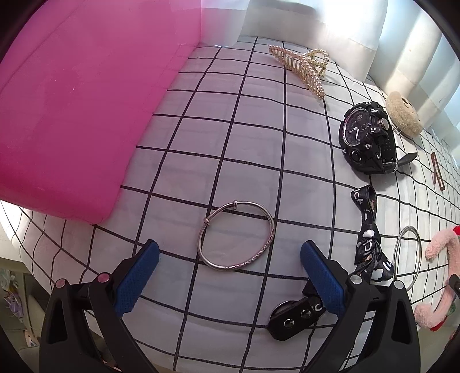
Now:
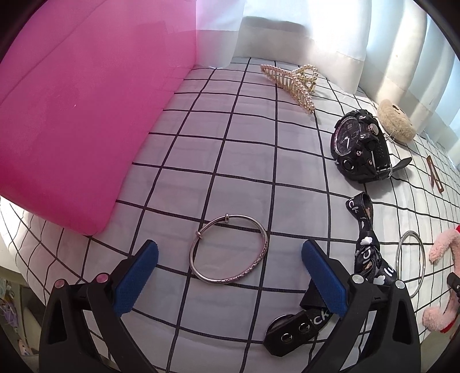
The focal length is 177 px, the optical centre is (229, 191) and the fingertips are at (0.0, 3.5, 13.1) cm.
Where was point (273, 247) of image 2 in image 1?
[279, 235]
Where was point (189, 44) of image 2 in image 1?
[193, 22]
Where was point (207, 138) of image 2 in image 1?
[214, 120]
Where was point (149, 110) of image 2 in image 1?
[152, 91]
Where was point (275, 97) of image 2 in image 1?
[284, 80]
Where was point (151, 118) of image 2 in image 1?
[155, 99]
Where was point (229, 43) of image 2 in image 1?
[236, 22]
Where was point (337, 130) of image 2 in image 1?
[347, 119]
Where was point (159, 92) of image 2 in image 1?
[163, 72]
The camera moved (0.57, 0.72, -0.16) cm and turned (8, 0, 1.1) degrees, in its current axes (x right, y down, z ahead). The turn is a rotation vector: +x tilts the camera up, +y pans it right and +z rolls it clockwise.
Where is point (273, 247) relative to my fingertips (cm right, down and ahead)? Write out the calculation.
Match in image 1: (279, 235)
Lens distortion: too large to triangulate
Depth by eye ≈ 11.1 cm
Right of the camera ≈ 2.9 cm
Down from the camera ≈ 3.8 cm
Offset = (right, down, depth) - fingertips = (2.9, 3.8, 11.1) - (0.0, 3.5, 13.1) = (2.9, 0.3, -2.0) cm
Would the fingertips close on that exact spot? maybe
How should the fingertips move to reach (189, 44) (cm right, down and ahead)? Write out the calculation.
Match in image 1: (193, 22)
Lens distortion: too large to triangulate
Depth by eye ≈ 18.0 cm
Right of the camera ≈ -5.7 cm
Down from the camera ≈ -20.8 cm
Offset = (right, down, depth) - fingertips = (-5.7, -20.8, 18.0) - (0.0, 3.5, 13.1) = (-5.7, -24.3, 4.9) cm
Would the fingertips close on that exact spot? no
